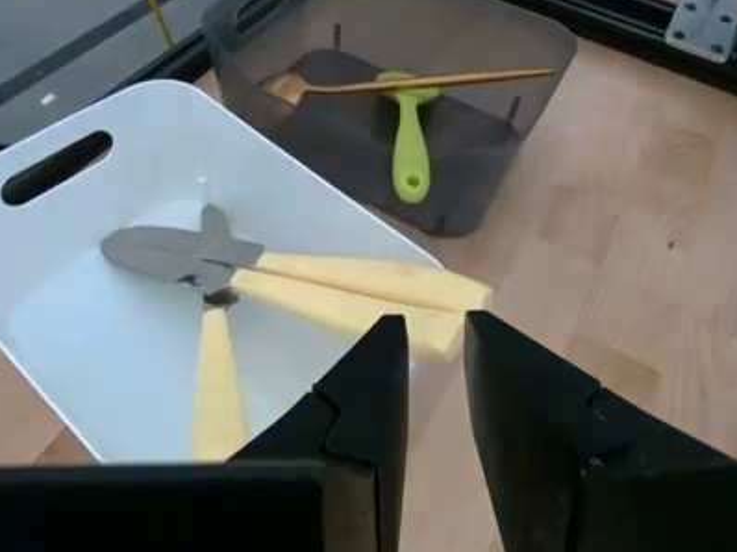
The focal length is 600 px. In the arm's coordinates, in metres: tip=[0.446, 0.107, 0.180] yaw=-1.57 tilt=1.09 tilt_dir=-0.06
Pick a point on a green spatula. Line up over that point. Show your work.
Green spatula: pixel (410, 149)
Where the gripper would land: below the picture
Offset right in the picture ≈ 0.019 m
Offset up in the picture ≈ 0.175 m
Picture right, in the arm's axes = (cos(yaw), sin(yaw)) = (cos(-1.57), sin(-1.57)) = (0.001, -1.000)
Picture up, in the arm's axes = (-sin(yaw), cos(yaw)) = (1.000, 0.001)
Move = offset right · picture right + offset up · picture up = 0.019 · (0.001, -1.000) + 0.175 · (1.000, 0.001) = (0.175, -0.019) m
New position = tip + move = (0.446, 0.107) + (0.175, -0.019) = (0.621, 0.088) m
Distance to move = √(0.175² + (-0.019)²) = 0.176 m
Already lined up (within 0.02 m)? 0.176 ≥ 0.02, so no
